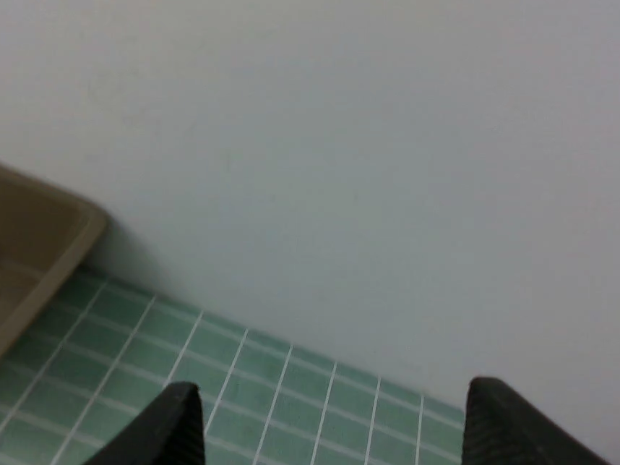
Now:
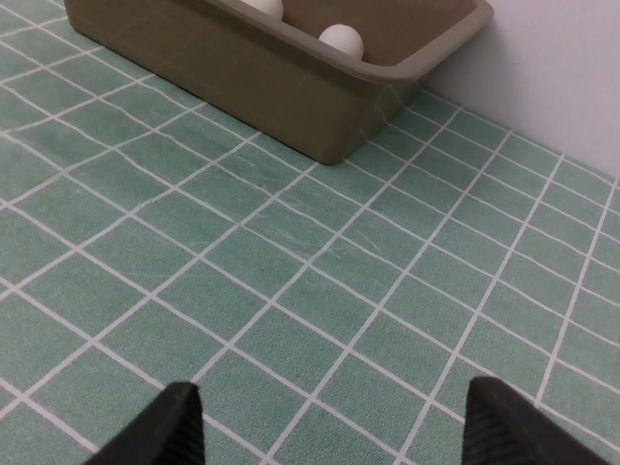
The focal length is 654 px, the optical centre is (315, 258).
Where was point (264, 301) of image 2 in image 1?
out of view
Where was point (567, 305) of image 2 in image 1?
out of view
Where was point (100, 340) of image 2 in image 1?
out of view
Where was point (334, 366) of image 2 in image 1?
out of view
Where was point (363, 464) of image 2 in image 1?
out of view
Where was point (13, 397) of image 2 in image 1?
out of view
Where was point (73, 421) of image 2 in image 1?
out of view
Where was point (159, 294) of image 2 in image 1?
out of view
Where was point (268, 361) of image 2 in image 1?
out of view
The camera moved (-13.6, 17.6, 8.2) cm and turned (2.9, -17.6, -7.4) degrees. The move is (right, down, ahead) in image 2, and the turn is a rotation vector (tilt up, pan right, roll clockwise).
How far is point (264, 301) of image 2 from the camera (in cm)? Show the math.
Same point in image 1: out of view, so can't triangulate
Depth by eye: about 34.8 cm
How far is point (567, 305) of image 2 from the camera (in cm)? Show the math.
Same point in image 1: out of view, so can't triangulate
Depth by eye: about 41.4 cm
